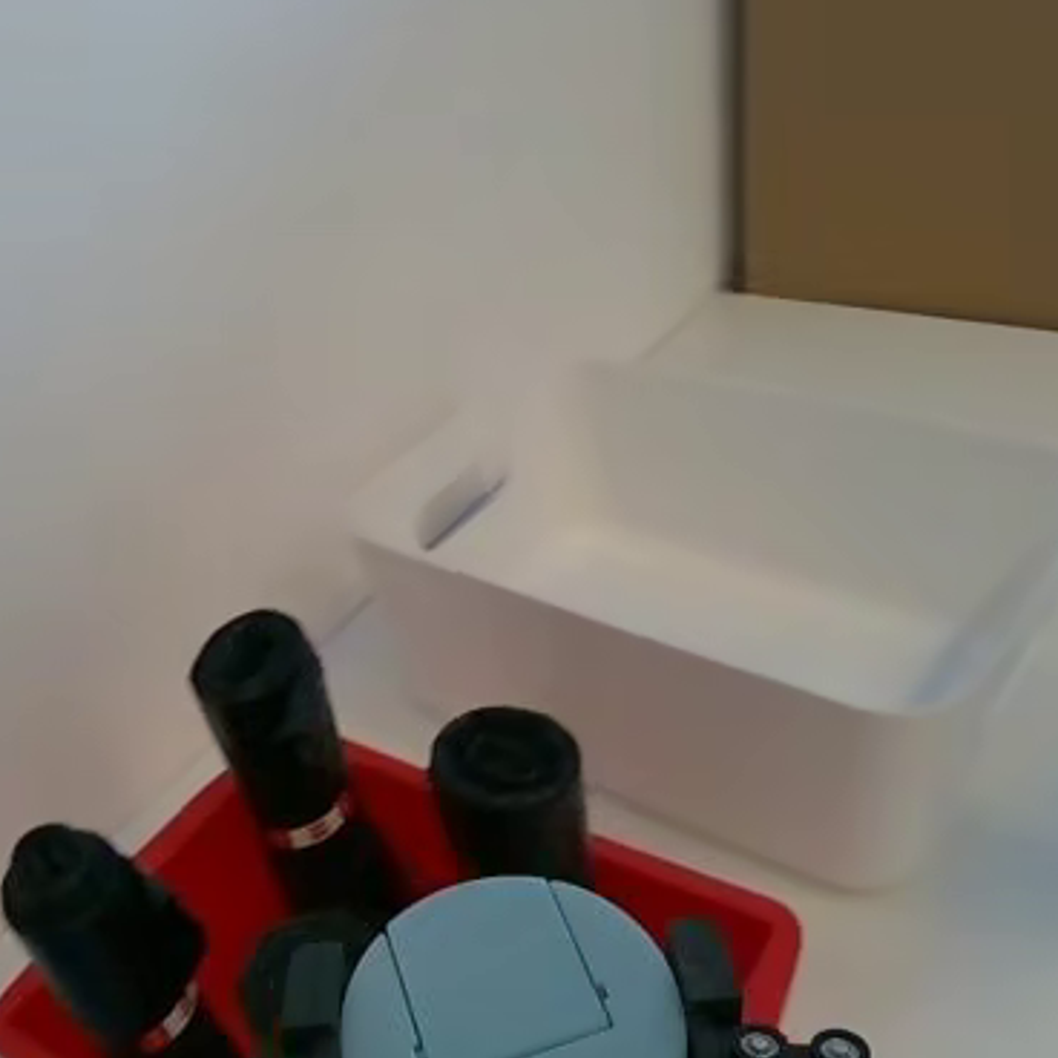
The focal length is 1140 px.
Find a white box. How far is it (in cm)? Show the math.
Pixel: (774, 599)
Edges: (609, 790), (765, 391)
Size in pixels = √((765 - 609)² + (790 - 391)²) = 428 px
Actual size ≈ 21.7 cm
Depth = focal length × actual size / size in pixels = 1140 × 21.7 / 428 = 57.8 cm
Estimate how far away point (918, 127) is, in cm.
81.7
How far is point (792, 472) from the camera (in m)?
0.581
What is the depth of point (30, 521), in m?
0.480
